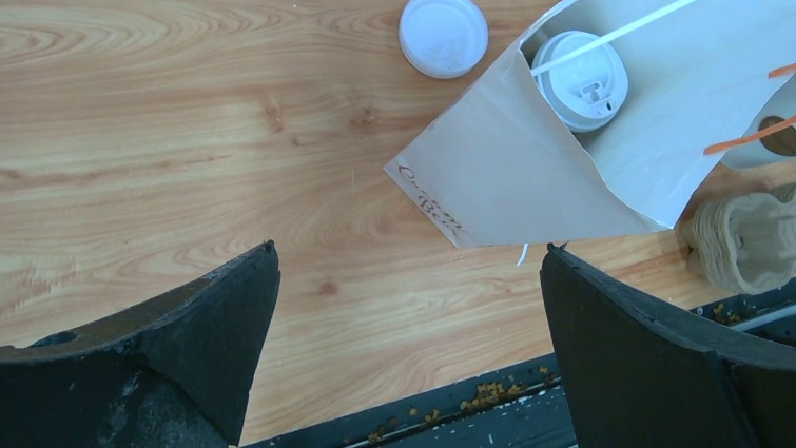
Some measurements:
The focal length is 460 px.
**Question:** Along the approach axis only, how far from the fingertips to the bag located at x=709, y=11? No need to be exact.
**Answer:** 23 cm

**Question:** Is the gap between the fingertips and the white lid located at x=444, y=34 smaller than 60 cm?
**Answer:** yes

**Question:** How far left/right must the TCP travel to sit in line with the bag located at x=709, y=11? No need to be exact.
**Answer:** 21 cm right

